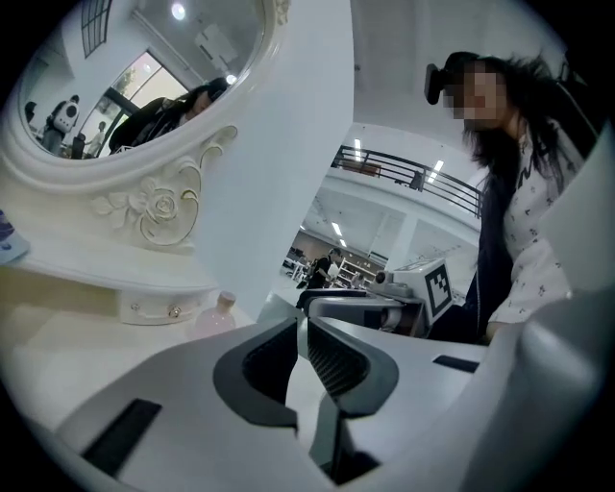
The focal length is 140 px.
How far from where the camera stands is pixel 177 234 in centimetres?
25.8

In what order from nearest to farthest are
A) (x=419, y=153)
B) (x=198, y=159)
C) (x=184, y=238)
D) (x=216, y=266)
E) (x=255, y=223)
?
(x=198, y=159) → (x=184, y=238) → (x=216, y=266) → (x=255, y=223) → (x=419, y=153)

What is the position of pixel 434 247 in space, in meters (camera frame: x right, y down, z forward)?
(2.959, 0.033, 2.679)

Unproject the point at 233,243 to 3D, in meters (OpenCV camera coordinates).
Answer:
(-0.238, -0.008, 0.457)

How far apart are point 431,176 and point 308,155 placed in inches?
136.21

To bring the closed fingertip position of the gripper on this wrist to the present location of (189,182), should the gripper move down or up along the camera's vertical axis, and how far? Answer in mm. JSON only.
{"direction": "up", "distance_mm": 187}

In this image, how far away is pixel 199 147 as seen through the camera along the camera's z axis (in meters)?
0.22

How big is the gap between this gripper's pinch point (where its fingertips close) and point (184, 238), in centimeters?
33.7

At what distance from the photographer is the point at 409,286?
0.485 ft

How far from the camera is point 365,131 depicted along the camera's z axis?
3.56 m

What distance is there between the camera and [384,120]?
115.06 inches

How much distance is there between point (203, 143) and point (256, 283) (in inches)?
23.36

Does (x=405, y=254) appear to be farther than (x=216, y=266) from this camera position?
Yes

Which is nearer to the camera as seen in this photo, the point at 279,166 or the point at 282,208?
the point at 279,166

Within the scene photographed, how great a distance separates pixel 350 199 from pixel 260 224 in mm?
2833

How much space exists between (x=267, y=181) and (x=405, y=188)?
278.0 centimetres

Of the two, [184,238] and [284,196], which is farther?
[284,196]

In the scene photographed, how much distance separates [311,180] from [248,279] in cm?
58.1

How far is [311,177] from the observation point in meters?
0.72

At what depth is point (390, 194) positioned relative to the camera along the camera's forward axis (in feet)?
7.86

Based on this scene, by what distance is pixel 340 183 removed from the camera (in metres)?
2.87

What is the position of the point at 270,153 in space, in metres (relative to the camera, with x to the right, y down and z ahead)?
(-0.112, -0.299, 0.415)

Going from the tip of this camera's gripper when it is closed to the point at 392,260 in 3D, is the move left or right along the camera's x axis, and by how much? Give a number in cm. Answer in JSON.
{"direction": "right", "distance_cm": 141.7}

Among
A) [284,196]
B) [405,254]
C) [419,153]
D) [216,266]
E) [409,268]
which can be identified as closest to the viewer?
[409,268]

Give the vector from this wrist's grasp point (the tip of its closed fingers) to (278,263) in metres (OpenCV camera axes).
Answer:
(-0.158, 0.045, 0.677)

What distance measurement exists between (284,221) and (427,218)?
2609 mm

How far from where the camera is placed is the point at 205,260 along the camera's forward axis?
0.38 metres
